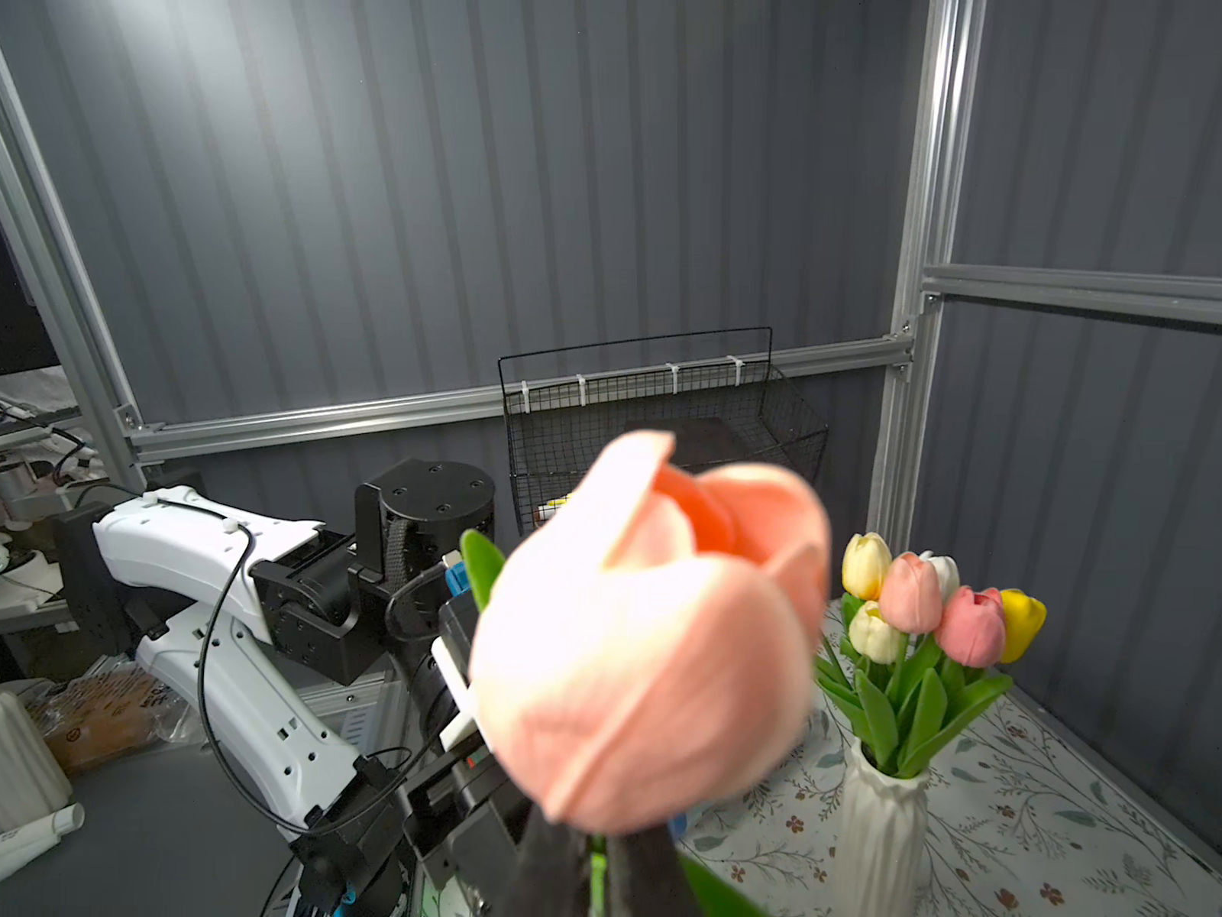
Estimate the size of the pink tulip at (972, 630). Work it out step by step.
Actual size ≈ 4.6 cm
Edge pixels: (960, 662), (990, 589)
Size in the image = sqrt((990 - 960)^2 + (662 - 589)^2) = 79 px
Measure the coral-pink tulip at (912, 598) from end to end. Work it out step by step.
Actual size ≈ 4.3 cm
Edge pixels: (900, 630), (927, 562)
Size in the image = sqrt((927 - 900)^2 + (630 - 562)^2) = 73 px
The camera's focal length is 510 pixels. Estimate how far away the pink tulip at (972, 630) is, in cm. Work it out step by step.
Distance from the camera = focal length * actual size / size in the image = 510 * 4.6 / 79 = 29.7 cm
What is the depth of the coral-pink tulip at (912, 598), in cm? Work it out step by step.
Distance from the camera = focal length * actual size / size in the image = 510 * 4.3 / 73 = 30.0 cm
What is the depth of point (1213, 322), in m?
0.41
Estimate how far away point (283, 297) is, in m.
0.58
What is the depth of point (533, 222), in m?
0.60
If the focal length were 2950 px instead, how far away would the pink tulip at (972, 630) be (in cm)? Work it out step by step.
Distance from the camera = focal length * actual size / size in the image = 2950 * 4.6 / 79 = 171.8 cm
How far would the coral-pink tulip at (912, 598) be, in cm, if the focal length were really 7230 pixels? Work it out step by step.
Distance from the camera = focal length * actual size / size in the image = 7230 * 4.3 / 73 = 425.9 cm
